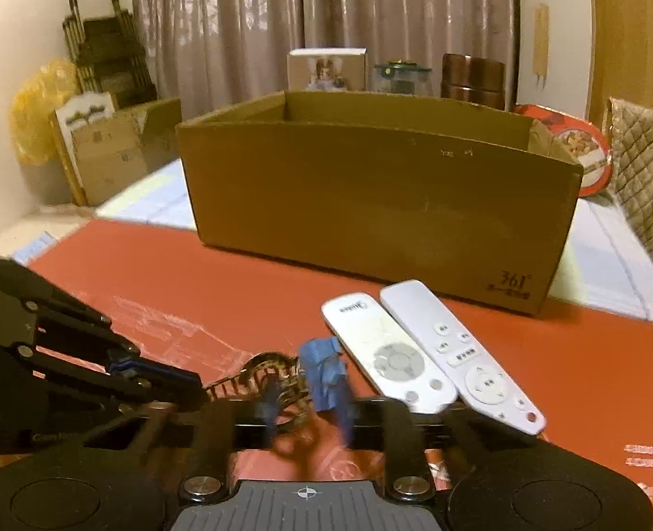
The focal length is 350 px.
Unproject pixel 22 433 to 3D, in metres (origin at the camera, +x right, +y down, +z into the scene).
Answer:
(-0.103, 0.054, 0.077)

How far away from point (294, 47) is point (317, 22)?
0.19 m

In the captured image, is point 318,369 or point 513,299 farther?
point 513,299

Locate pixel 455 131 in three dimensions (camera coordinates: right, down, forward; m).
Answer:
(0.158, -0.165, 0.395)

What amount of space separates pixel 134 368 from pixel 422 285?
20.7 centimetres

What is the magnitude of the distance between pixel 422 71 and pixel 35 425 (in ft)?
2.11

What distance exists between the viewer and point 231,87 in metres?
1.56

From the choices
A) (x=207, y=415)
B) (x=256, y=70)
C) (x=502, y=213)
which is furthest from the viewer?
(x=256, y=70)

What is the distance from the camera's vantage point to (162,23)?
1.45 meters

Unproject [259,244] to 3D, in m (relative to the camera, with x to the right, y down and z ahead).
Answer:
(-0.062, -0.020, 0.331)

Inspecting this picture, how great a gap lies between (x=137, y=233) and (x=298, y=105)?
27.0 centimetres

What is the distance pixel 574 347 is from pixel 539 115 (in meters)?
0.44

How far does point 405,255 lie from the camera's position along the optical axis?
277 mm

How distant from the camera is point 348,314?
24.8cm

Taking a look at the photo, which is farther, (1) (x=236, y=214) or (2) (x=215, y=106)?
(2) (x=215, y=106)

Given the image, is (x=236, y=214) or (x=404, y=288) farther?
(x=236, y=214)

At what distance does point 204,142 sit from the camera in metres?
0.29

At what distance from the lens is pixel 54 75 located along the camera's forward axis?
1.05 metres

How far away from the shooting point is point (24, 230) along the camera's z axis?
1.08 m

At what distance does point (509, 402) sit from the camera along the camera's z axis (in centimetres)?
18.2

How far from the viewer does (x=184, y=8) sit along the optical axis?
1354 mm

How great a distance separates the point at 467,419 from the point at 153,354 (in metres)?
0.23

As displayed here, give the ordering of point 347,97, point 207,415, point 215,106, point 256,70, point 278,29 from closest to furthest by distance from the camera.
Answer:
1. point 207,415
2. point 347,97
3. point 278,29
4. point 256,70
5. point 215,106
